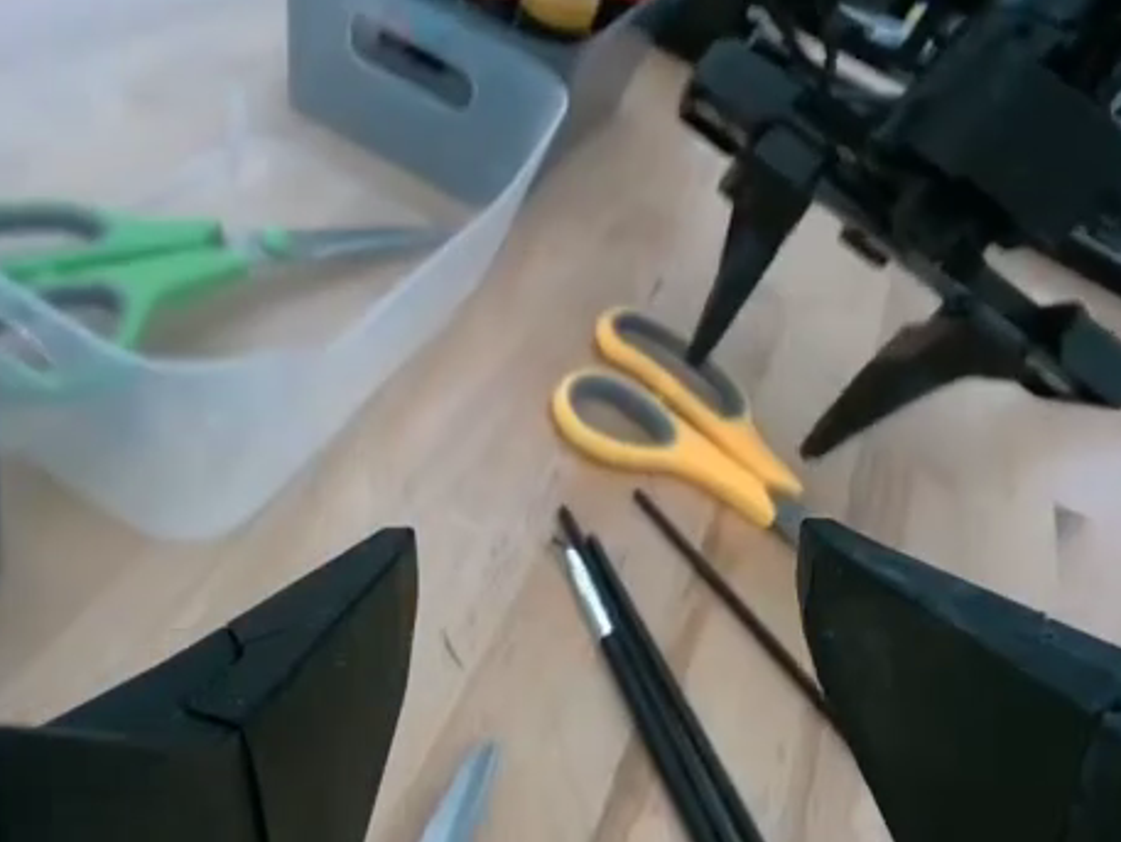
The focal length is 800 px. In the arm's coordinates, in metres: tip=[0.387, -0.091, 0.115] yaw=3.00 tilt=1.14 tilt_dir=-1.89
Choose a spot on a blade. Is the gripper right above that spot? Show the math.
Blade: at (452, 794)
Going straight down, the gripper lands at: (391, 813)
Error right in the image ≈ 0.015 m
Error up in the image ≈ 0.006 m
Image right, in the arm's axes = (cos(yaw), sin(yaw)) = (cos(3.00), sin(3.00)) = (-0.990, 0.141)
Image up, in the arm's axes = (-sin(yaw), cos(yaw)) = (-0.141, -0.990)
Move = error right × image right + error up × image up = 0.015 × (-0.990, 0.141) + 0.006 × (-0.141, -0.990) = (-0.016, -0.004) m
New position = tip + move = (0.387, -0.091) + (-0.016, -0.004) = (0.371, -0.095) m
Length of the move = √((-0.016)² + (-0.004)²) = 0.016 m
Lined up (within 0.02 m)? 0.016 < 0.02, so yes
